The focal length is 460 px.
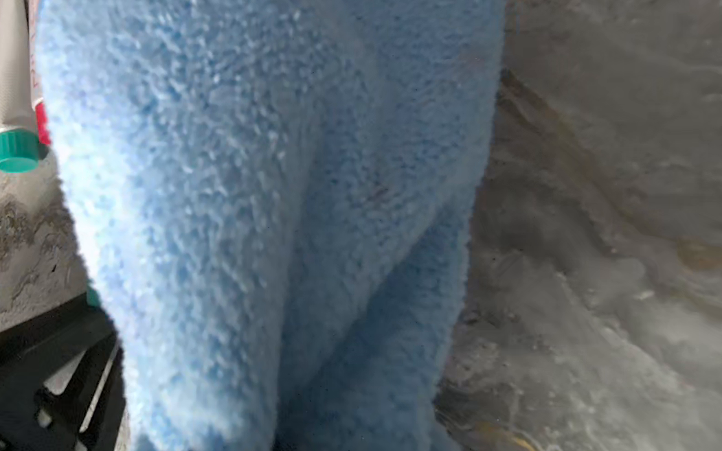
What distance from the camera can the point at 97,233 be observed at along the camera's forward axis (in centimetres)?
7.4

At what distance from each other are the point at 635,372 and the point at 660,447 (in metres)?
0.02

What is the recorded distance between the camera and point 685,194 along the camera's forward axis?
0.15m

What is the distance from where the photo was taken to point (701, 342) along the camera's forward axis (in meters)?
0.15

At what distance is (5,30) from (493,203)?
0.33m

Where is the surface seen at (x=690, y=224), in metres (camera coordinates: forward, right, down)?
(0.148, 0.083, -0.002)

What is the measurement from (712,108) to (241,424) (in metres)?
0.14

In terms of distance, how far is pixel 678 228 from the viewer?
0.15 meters

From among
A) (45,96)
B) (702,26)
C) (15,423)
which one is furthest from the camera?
(15,423)

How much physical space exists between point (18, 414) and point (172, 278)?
6.28 inches

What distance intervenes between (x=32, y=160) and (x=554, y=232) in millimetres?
302

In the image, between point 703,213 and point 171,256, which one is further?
point 703,213

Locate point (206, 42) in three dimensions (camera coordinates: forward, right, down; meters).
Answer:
(0.071, -0.026, -0.028)

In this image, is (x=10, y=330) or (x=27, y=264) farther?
(x=27, y=264)

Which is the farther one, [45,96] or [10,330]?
[10,330]

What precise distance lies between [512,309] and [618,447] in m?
0.04

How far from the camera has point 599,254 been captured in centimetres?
15.6

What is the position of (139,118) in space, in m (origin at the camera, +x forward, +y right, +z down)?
(0.070, -0.037, -0.017)

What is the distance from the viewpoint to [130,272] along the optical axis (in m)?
0.07

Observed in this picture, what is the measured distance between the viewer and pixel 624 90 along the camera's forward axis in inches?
5.88

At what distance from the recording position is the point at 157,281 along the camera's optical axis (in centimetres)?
7.2

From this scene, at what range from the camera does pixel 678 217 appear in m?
0.15

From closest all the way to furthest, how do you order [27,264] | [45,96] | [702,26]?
[45,96]
[702,26]
[27,264]
